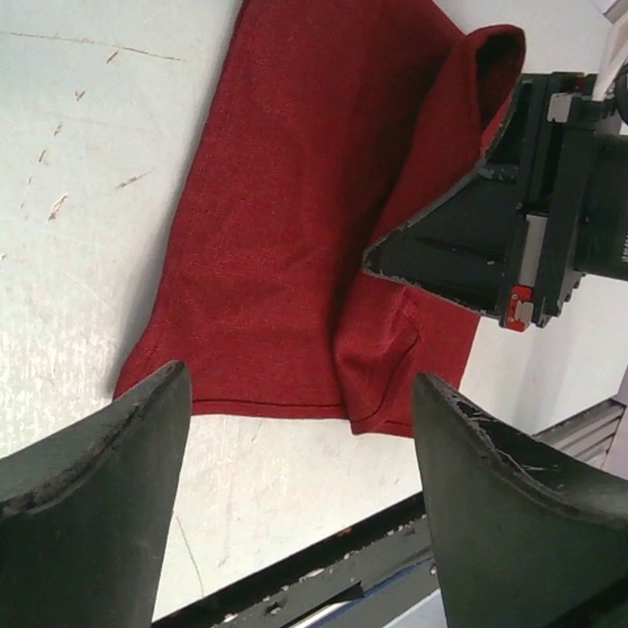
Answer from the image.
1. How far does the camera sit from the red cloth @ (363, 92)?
The red cloth sits about 29.3 centimeters away.
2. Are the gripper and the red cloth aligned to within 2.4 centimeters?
Nope.
